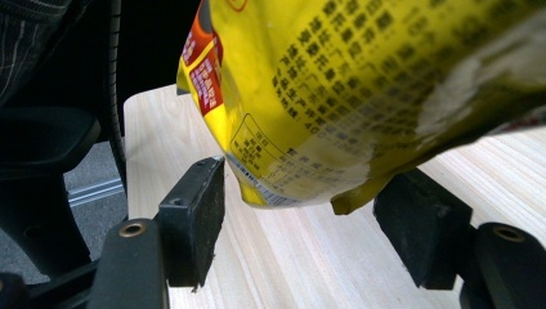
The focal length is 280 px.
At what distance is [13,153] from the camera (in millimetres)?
251

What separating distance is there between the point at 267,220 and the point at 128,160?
176 millimetres

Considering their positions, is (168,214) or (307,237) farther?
(307,237)

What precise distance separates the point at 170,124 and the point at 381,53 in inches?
13.13

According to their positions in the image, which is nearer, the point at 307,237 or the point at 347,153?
the point at 347,153

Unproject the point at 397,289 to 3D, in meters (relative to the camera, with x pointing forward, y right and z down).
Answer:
(0.193, 0.086, 0.094)

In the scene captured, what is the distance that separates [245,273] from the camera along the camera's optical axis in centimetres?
20.9

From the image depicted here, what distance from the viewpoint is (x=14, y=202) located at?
31.1 centimetres

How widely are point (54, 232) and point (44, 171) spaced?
0.512ft

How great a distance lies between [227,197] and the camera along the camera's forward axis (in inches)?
10.27

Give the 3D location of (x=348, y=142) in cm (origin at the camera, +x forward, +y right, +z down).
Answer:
(6.8, 1.8, -0.3)

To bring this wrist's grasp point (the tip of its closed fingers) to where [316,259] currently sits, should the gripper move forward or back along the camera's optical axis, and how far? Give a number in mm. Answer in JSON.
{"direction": "forward", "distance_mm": 100}

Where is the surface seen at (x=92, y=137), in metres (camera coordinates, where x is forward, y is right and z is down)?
(0.298, -0.193, -0.018)

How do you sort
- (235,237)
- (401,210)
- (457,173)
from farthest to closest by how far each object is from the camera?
(457,173), (235,237), (401,210)

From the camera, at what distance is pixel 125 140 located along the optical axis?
0.332 metres

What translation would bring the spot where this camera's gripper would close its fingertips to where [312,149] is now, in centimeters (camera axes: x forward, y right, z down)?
(-3.8, 0.2, -0.8)

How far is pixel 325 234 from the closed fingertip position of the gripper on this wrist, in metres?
0.133

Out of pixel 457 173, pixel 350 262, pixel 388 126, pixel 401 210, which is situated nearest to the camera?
pixel 388 126

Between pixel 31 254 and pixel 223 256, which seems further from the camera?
pixel 31 254

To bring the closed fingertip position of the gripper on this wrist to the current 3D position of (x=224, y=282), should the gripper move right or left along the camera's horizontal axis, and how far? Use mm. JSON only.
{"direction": "left", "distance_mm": 44}

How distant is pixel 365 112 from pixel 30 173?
12.01 inches

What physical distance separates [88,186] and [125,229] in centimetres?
130.3

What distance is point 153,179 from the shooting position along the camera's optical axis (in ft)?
0.933

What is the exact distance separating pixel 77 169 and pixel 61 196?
1.054 m

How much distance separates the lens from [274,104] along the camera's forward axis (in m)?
0.072

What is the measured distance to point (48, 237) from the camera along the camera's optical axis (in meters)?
0.359

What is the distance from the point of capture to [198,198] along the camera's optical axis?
76 mm
